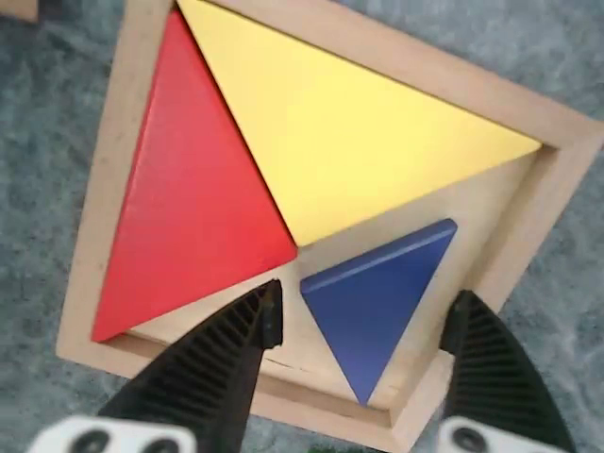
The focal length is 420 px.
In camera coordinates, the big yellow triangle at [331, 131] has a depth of 4.5 inches.
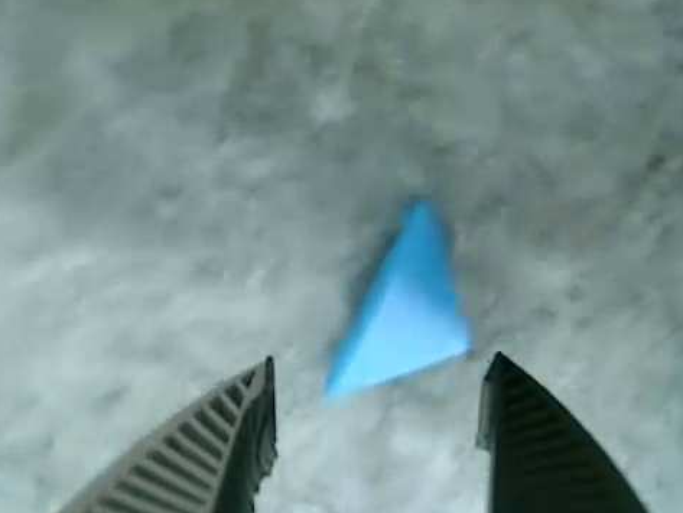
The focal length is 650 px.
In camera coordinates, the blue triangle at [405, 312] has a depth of 5.6 inches.
